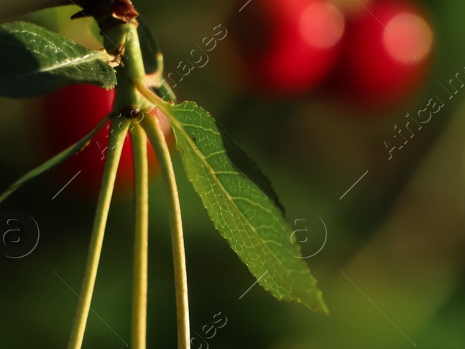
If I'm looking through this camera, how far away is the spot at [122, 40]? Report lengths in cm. 17.3 cm
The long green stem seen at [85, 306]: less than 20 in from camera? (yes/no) Yes
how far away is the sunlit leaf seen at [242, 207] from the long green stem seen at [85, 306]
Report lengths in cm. 2.8 cm
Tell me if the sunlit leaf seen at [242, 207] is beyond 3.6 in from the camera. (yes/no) Yes
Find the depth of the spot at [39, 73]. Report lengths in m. 0.150 m
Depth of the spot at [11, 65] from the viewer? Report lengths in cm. 15.0 cm
